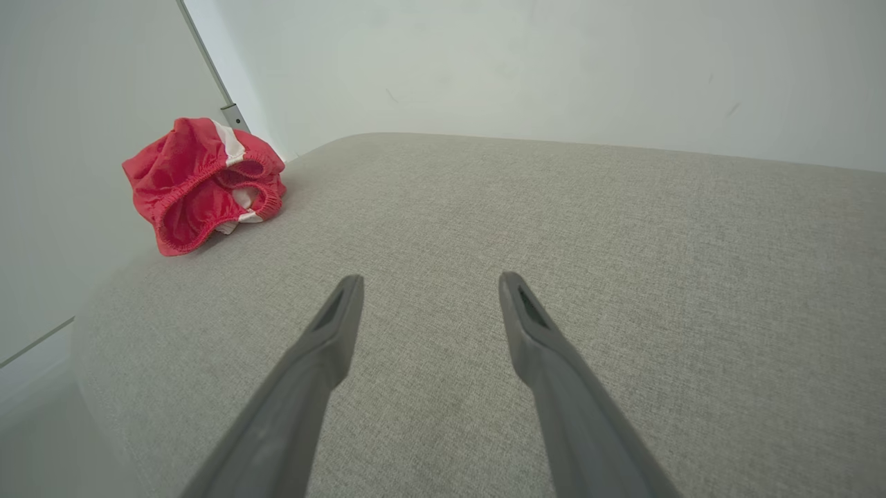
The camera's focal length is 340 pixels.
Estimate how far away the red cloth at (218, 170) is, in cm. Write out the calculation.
Real size ≈ 14.2 cm
Edges: (135, 206), (270, 148)
Apparent size = √((270 - 135)² + (206 - 148)²) = 147 px
Distance from the camera = focal length · real size / apparent size = 340 · 14.2 / 147 = 32.8 cm
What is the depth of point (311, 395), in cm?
7.2
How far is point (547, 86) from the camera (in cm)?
51.7
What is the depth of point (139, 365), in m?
0.263
